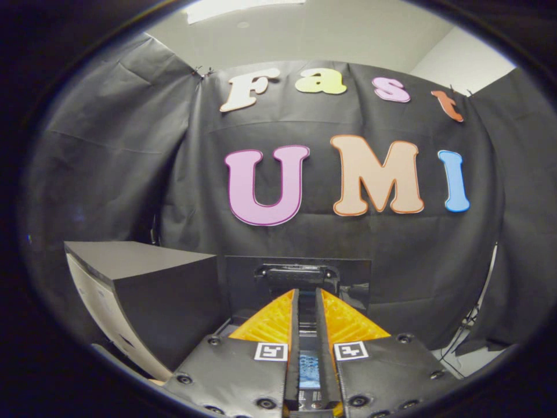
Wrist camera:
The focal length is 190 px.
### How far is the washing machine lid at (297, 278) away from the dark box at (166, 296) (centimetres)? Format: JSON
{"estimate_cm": 27.4}

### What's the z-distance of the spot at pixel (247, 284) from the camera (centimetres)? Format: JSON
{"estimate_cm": 41.4}

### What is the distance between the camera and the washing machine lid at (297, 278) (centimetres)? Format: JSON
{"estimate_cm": 38.3}

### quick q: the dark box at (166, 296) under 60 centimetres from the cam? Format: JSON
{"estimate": true}

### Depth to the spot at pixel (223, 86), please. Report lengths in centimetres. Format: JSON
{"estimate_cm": 75.3}

